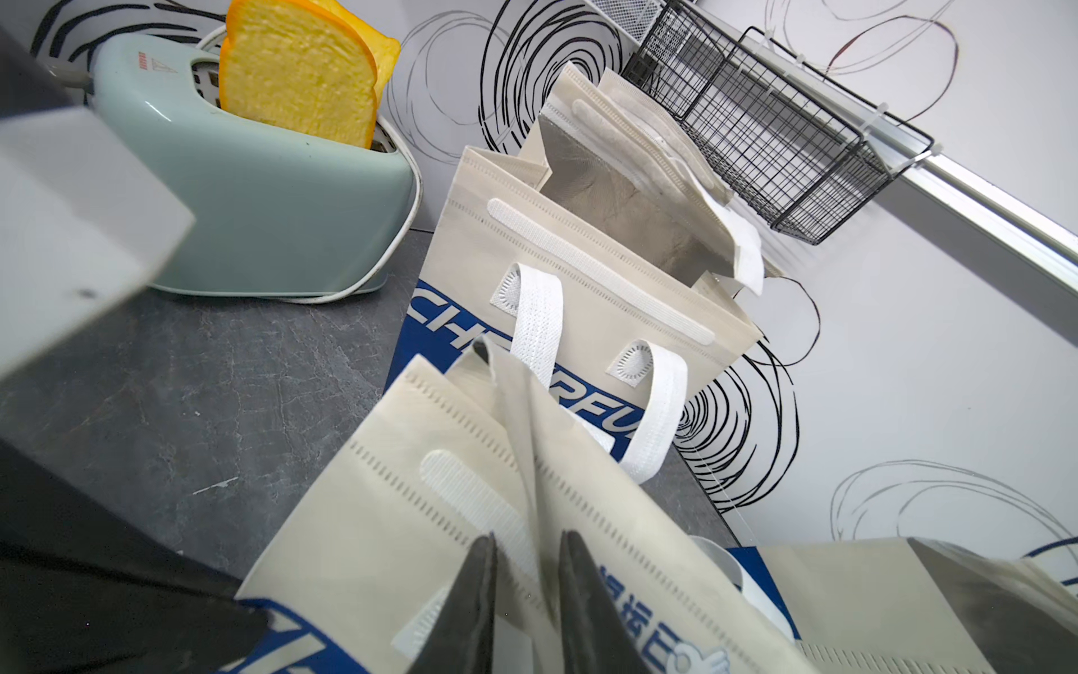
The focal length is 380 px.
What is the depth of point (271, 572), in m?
0.108
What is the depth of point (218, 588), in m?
0.102
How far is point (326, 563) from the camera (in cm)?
10.7
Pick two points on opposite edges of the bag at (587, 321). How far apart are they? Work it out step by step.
True size ≈ 19.5 cm
Opposite edges: (426, 258), (719, 373)
Size in the image = sqrt((719 - 426)^2 + (373 - 258)^2) = 315 px
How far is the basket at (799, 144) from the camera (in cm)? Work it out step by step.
True size ≈ 36.4 cm
Opposite edges: (639, 49), (873, 196)
Size in the image = sqrt((873 - 639)^2 + (196 - 49)^2) = 276 px
Distance = focal length * true size / size in the image = 380 * 36.4 / 276 = 50.1 cm
